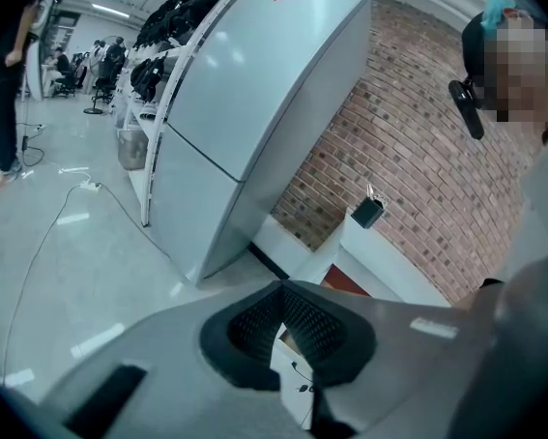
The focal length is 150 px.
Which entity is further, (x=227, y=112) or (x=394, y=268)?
(x=394, y=268)

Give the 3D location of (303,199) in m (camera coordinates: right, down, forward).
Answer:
(0.200, -0.132, 0.953)

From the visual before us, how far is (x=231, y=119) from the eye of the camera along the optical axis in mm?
363

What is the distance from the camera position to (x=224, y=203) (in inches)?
17.69

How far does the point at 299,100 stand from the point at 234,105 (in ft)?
0.622

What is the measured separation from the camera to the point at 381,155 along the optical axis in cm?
67.5

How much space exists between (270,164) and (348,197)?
570 millimetres

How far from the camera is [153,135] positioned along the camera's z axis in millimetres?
526

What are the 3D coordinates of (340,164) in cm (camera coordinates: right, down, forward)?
(40.2, -32.7, 79.6)

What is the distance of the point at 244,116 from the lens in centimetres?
34.5

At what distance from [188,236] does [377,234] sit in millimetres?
935

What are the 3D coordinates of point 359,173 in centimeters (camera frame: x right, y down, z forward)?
(50.1, -26.6, 76.0)

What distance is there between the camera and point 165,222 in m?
0.664

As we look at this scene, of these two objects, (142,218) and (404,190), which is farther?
(142,218)

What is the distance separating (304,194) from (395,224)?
23.69 inches

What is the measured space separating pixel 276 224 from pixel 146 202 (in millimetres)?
866

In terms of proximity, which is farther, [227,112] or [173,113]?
[173,113]

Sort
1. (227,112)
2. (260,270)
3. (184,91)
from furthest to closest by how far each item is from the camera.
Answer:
(260,270) → (184,91) → (227,112)

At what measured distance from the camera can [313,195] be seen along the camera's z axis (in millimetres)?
918

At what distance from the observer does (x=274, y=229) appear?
1.063m

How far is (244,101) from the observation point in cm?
33.2

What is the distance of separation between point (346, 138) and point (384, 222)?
555 millimetres

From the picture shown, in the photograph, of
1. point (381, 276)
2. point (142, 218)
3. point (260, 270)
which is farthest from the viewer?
point (260, 270)
